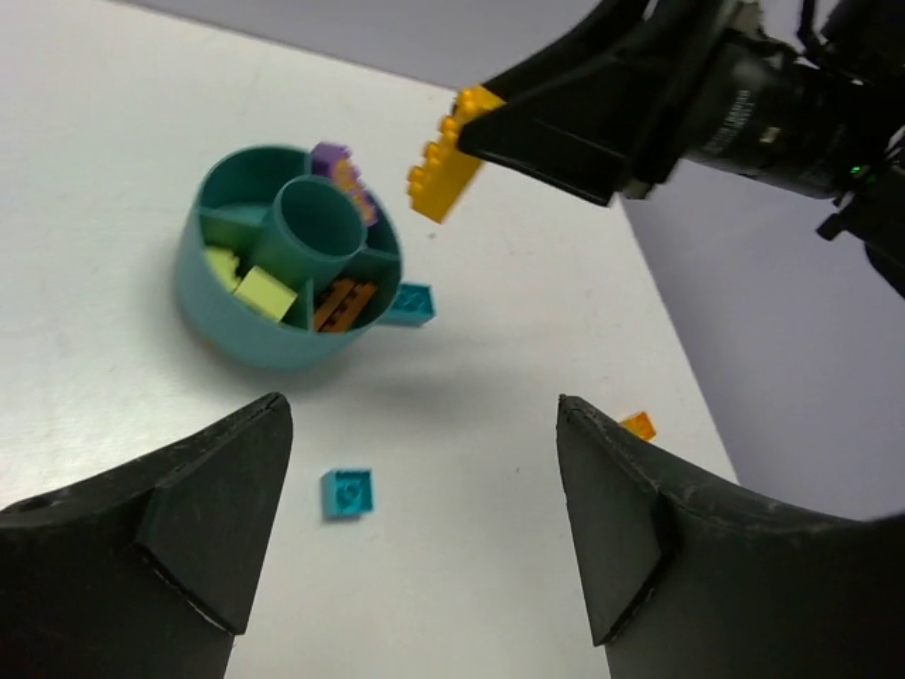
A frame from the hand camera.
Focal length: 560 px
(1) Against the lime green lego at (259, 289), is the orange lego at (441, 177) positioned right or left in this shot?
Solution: Right.
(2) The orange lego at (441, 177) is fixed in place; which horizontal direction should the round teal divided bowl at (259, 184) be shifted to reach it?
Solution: Right.
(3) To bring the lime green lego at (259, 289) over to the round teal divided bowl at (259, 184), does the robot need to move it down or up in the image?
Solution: Up.
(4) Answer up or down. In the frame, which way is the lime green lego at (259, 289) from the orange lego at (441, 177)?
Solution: Down.
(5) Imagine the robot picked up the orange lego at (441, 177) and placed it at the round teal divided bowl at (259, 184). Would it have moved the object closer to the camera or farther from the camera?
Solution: Farther.
